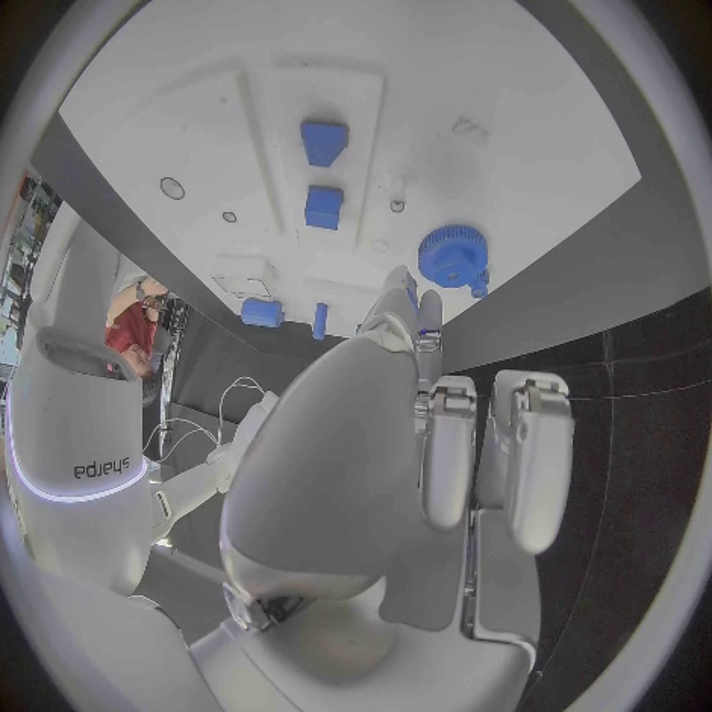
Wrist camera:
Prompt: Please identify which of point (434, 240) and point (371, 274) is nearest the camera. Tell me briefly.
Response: Point (434, 240), it seems.

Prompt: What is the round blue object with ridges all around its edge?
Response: It looks like a blue gear.

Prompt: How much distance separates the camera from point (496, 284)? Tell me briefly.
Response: Approximately 18.7 cm.

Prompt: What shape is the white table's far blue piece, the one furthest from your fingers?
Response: It is a trapezoid, wider at one end than the other.

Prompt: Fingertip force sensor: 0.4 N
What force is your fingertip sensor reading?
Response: 0.4 N

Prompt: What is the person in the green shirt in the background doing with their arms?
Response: The shirt is red, not green.

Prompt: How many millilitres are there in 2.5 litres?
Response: 2500 millilitres

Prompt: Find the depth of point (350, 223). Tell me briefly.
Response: The camera is 14.2 cm from point (350, 223).

